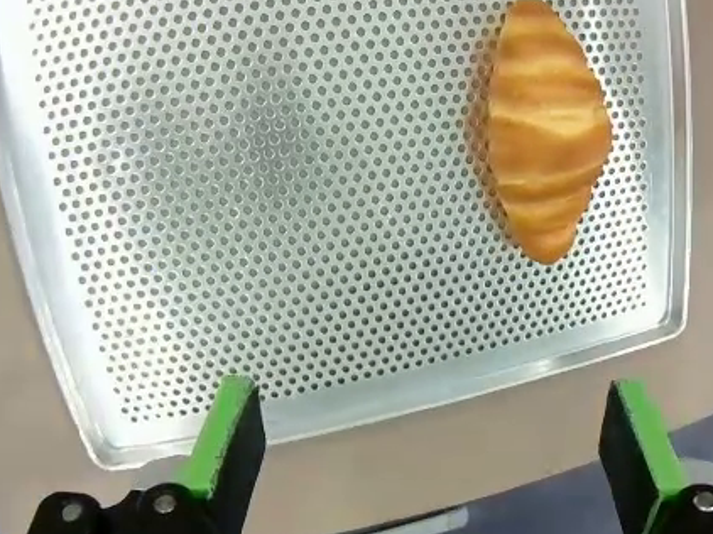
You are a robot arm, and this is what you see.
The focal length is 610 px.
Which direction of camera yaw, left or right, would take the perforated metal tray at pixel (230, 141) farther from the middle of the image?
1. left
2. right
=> 2
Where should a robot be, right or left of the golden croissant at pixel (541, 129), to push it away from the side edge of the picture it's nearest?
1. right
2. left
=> 1
